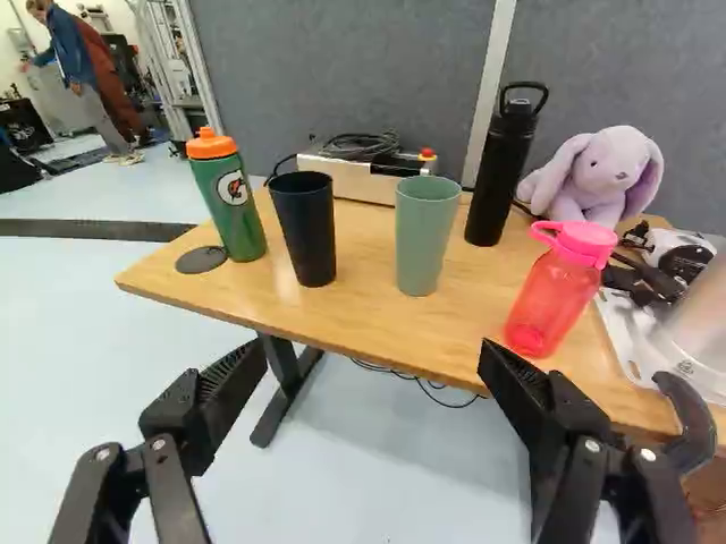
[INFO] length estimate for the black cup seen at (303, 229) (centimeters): 17
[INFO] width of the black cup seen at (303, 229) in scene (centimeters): 7
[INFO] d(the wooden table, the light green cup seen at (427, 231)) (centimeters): 14
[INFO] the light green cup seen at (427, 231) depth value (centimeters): 35
